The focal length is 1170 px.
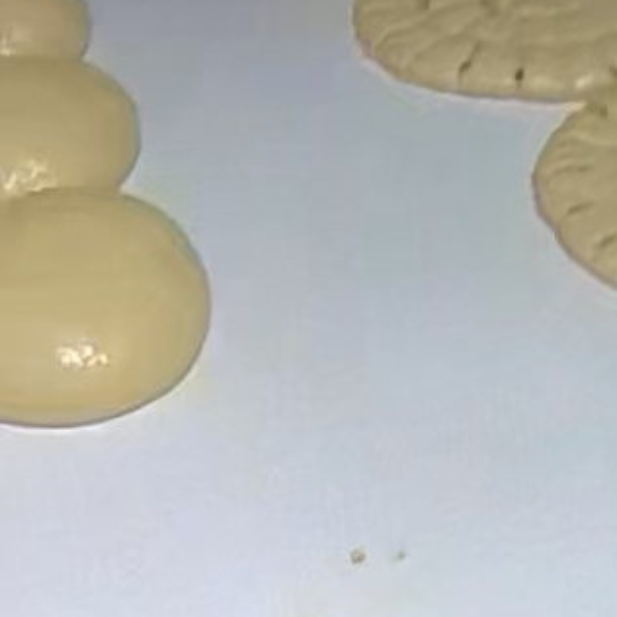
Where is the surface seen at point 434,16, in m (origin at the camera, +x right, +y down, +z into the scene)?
(0.107, -0.245, 1.005)

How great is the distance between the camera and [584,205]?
849mm

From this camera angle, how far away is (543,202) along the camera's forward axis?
0.880 m

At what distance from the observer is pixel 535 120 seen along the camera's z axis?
932mm

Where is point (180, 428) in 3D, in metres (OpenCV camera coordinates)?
(-0.081, 0.077, 0.753)

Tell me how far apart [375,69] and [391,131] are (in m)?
0.055

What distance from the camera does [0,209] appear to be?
2.721 feet

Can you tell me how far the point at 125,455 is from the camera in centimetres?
74.7

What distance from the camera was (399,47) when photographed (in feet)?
3.351

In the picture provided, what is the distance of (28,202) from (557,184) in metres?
0.380

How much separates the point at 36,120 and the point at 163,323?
0.295 m

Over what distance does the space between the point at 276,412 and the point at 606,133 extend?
0.345 m

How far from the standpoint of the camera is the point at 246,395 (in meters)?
0.776

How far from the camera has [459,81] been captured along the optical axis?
0.983 metres

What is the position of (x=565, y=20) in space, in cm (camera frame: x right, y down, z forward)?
(21.4, -23.9, 98.6)

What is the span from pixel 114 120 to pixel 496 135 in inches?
12.83

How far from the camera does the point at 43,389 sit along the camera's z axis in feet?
2.777

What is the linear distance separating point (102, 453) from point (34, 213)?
182 millimetres
